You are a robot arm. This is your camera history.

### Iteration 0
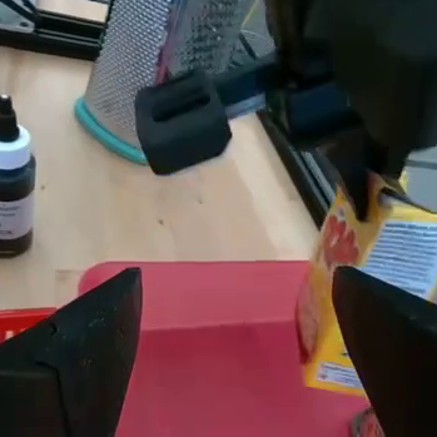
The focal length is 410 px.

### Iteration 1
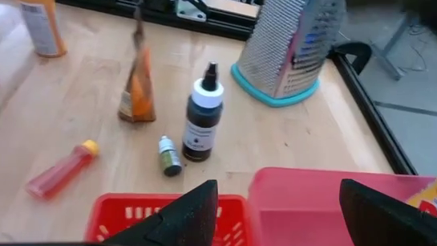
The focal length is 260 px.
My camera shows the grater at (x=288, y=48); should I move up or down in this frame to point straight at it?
up

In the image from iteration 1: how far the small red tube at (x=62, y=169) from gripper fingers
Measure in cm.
approx. 22.3cm

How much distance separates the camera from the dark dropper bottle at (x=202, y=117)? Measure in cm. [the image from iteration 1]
approx. 24.8cm

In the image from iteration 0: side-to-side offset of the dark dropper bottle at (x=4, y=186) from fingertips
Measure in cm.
12.4cm to the left

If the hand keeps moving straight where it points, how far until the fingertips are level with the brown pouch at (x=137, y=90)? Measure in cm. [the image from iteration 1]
approx. 17.3cm

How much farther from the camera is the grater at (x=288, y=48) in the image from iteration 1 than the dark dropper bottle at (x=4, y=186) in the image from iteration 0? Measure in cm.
11.2cm

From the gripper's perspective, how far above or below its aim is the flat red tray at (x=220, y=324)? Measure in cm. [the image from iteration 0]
12.6cm down

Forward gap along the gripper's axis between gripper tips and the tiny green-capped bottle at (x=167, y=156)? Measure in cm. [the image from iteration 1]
approx. 15.4cm

